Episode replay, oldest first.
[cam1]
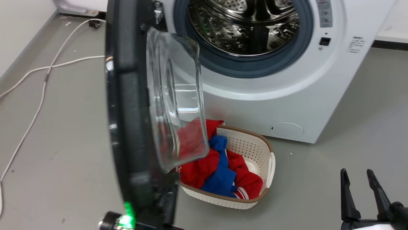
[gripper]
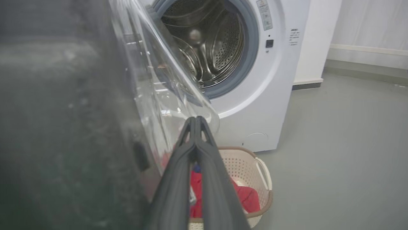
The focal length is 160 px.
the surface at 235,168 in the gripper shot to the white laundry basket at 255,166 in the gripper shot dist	95 millimetres.
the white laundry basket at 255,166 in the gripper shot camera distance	523 millimetres.
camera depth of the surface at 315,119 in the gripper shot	902 millimetres.
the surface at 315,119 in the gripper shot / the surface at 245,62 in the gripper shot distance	691 millimetres.
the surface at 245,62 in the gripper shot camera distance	506 millimetres.
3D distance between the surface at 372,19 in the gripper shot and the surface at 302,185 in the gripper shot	1661 millimetres.
